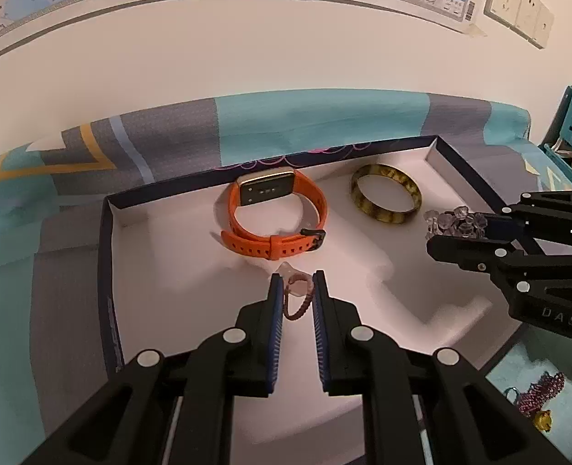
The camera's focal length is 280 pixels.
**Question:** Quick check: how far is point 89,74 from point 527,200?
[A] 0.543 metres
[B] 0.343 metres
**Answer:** B

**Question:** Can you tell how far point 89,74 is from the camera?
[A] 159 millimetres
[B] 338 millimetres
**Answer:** A

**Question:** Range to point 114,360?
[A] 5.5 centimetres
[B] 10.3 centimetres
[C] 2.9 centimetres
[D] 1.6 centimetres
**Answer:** B

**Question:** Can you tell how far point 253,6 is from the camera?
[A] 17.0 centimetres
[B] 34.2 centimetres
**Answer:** A

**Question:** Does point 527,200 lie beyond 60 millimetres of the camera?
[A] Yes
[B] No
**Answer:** A

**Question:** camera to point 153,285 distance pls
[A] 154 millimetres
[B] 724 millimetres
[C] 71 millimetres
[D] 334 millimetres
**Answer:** A

